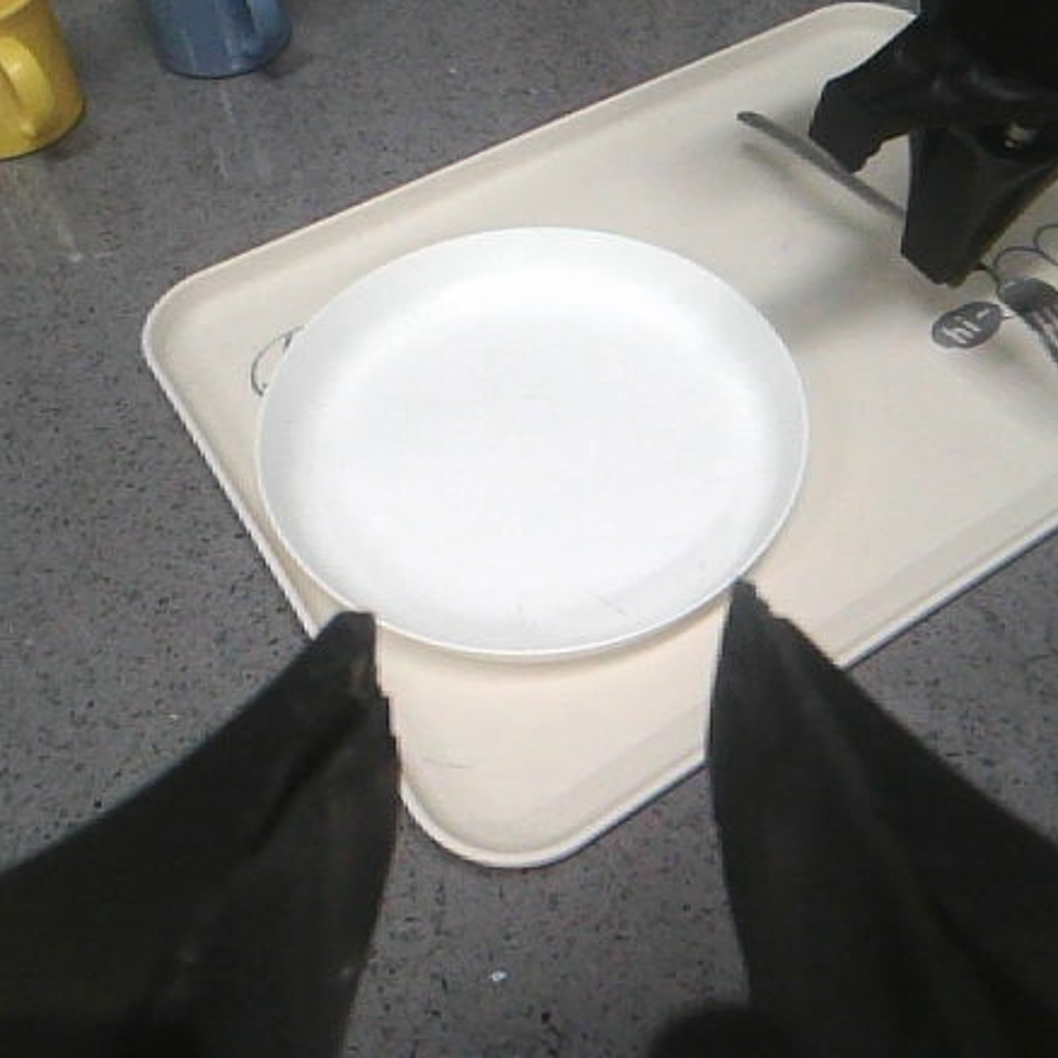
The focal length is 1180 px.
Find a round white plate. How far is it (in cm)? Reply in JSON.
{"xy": [537, 431], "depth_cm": 41.2}
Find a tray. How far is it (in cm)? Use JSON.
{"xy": [960, 452], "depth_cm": 40.1}
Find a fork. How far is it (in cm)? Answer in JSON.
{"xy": [1051, 315], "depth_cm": 40.4}
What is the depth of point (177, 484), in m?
0.408
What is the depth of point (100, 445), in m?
0.421
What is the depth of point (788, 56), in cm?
55.4
